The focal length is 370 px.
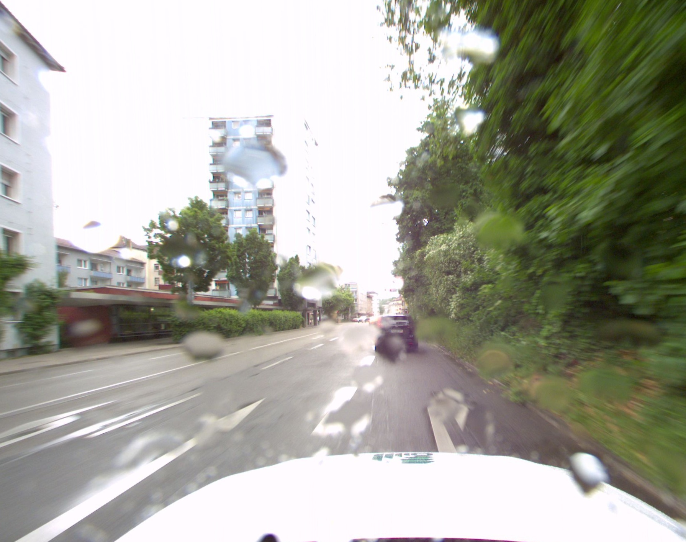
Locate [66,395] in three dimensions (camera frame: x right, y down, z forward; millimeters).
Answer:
(-5649, 2595, 8441)

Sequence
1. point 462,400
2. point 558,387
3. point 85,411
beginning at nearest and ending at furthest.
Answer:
point 558,387 → point 462,400 → point 85,411

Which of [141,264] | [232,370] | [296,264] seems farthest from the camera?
[141,264]

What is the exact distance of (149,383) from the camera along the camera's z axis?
31.0 feet

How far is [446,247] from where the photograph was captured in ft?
47.2

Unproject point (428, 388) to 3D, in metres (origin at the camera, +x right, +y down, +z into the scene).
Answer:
(1.78, 2.38, 7.29)

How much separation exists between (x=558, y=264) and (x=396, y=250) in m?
49.3

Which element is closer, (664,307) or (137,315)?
(664,307)

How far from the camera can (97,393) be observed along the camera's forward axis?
8223 mm

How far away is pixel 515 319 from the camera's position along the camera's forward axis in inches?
383

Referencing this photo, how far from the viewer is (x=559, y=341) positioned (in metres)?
5.58

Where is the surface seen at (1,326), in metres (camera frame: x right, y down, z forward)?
(-14.45, 2.52, 18.27)

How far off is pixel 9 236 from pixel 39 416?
17.4m

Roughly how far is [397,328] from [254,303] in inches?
1158

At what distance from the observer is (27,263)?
19864 mm

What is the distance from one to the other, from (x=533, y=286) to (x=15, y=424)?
8.73 m

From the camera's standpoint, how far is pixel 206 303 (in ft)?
111

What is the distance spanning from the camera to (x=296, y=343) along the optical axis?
2159 centimetres

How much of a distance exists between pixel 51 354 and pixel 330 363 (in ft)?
53.1

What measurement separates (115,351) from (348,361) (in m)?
14.8

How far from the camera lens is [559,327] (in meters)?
5.55

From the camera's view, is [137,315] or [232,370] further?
[137,315]

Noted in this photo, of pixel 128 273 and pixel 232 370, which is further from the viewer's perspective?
pixel 128 273
